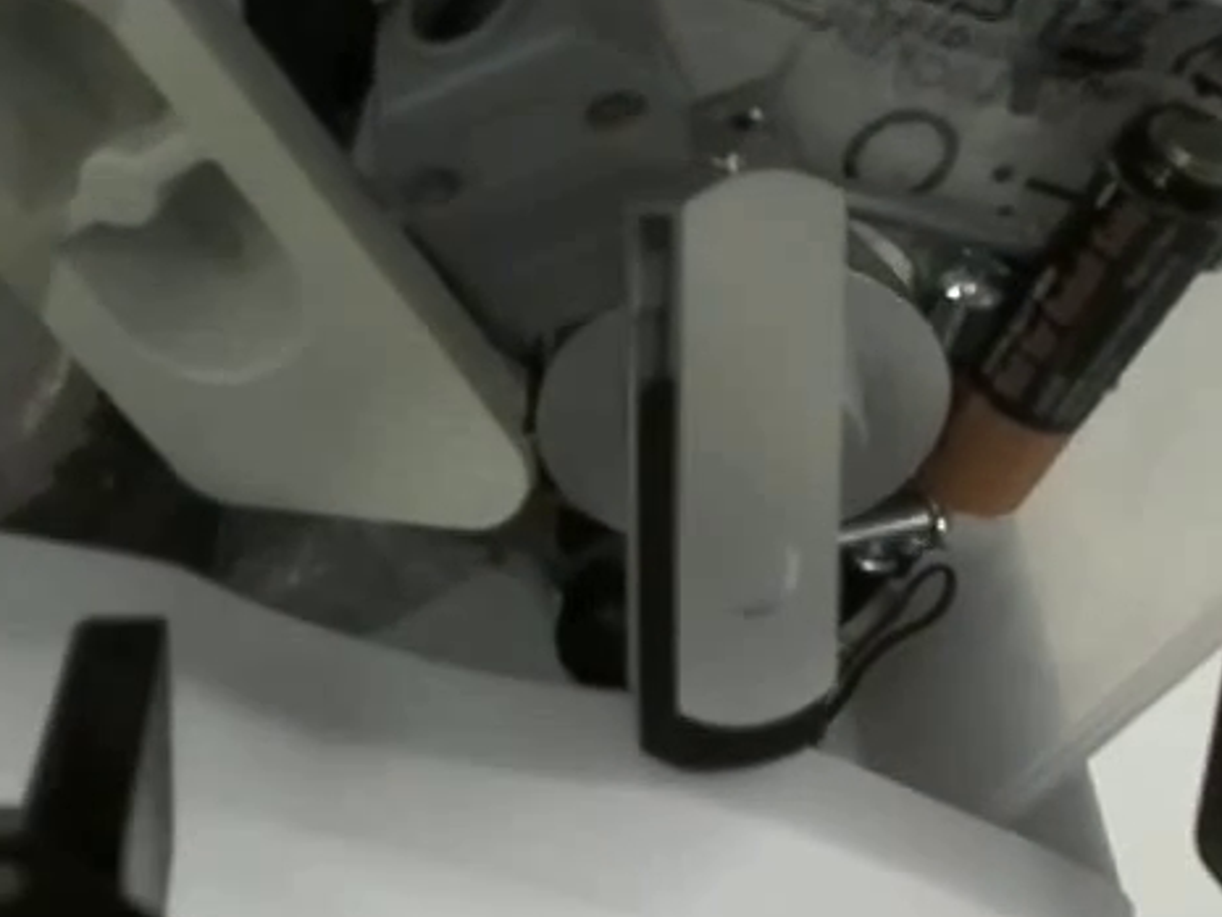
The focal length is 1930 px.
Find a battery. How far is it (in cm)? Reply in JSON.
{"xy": [1168, 216], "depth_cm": 17.9}
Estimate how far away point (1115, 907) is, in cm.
20.5
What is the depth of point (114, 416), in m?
0.204
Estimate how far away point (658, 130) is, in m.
0.172
